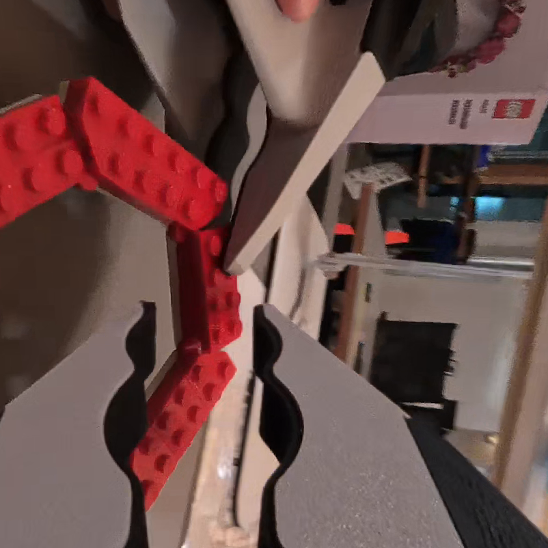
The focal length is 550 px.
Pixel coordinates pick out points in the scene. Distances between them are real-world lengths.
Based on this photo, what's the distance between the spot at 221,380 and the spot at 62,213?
That's roughly 0.06 meters.
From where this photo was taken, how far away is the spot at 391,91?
Estimated at 0.37 meters.
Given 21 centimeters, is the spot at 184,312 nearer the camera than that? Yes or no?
Yes.
